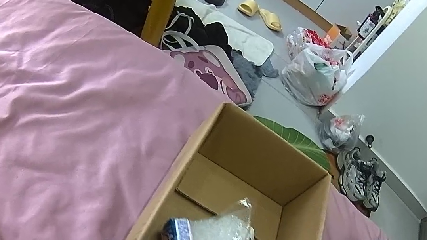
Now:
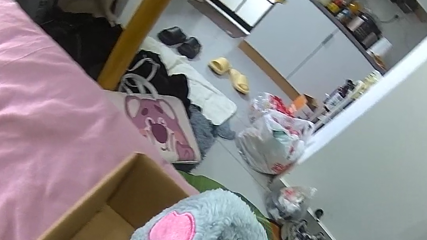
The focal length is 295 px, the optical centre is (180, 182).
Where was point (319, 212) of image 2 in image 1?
[370, 138]
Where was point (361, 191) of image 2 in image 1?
[407, 114]
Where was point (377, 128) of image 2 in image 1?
[413, 52]
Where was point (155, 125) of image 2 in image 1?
[203, 75]
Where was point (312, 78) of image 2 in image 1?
[340, 7]
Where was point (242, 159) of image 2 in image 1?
[289, 95]
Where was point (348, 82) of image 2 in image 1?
[377, 9]
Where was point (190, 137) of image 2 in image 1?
[238, 81]
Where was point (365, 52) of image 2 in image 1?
out of view
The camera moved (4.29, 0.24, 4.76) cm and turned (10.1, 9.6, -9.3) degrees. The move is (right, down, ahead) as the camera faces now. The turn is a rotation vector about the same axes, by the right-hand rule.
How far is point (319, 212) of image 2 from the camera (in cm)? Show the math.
Same point in image 1: (370, 138)
Lens distortion: too large to triangulate
Depth ≈ 128.6 cm
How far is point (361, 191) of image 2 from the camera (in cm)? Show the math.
Same point in image 1: (407, 114)
Lens distortion: too large to triangulate
Depth ≈ 114.4 cm
